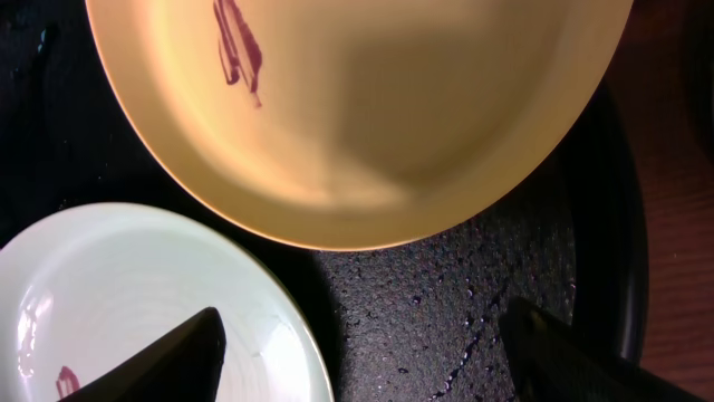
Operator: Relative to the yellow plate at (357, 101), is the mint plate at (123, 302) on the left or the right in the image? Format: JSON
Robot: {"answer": "left"}
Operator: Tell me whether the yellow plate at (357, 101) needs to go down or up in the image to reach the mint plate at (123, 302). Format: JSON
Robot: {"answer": "down"}
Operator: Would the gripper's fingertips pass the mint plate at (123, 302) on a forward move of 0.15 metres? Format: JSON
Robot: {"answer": true}
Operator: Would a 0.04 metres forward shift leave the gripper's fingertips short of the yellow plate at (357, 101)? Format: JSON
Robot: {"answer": true}
